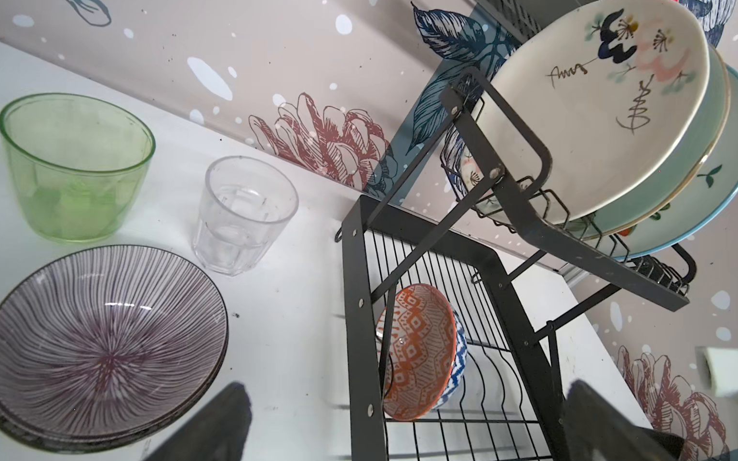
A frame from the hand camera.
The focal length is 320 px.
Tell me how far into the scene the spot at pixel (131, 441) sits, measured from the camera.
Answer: 7.9 inches
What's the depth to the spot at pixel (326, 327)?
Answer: 14.7 inches
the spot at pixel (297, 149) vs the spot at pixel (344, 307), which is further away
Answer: the spot at pixel (297, 149)
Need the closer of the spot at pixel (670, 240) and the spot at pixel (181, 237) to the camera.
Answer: the spot at pixel (670, 240)
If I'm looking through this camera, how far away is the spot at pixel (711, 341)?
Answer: 23.1 inches
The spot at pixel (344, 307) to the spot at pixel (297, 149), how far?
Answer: 10.9 inches
